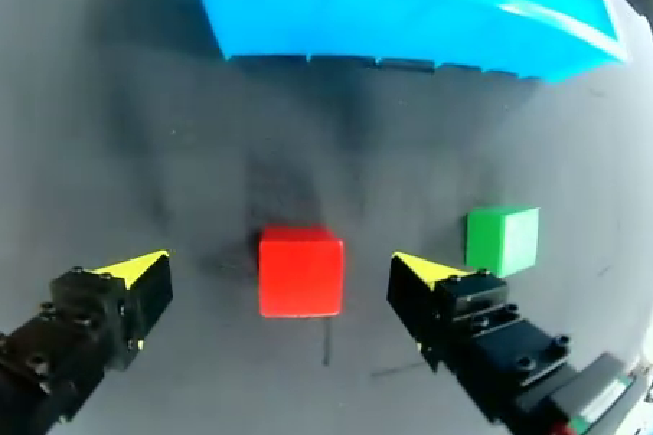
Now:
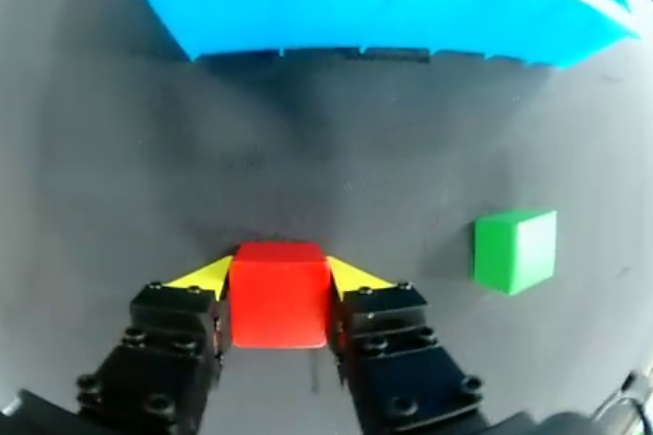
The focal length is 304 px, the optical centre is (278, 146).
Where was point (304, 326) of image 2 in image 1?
[323, 299]
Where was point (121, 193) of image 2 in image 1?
[154, 179]
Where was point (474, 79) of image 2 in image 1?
[472, 90]
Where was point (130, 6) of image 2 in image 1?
[163, 2]
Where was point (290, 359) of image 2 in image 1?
[304, 331]
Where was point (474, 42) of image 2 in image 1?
[474, 59]
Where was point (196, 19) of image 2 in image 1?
[241, 27]
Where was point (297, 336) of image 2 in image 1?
[316, 307]
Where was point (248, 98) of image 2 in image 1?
[276, 97]
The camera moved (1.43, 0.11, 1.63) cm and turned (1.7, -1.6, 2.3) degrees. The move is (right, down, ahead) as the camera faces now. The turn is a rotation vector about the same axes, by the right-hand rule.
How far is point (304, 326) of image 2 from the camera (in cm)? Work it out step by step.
Match in image 1: (323, 299)
Lens distortion: too large to triangulate
Depth by eye ≈ 8.1 cm
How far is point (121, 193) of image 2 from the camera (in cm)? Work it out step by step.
Match in image 1: (154, 179)
Lens distortion: too large to triangulate
Depth by eye ≈ 11.7 cm
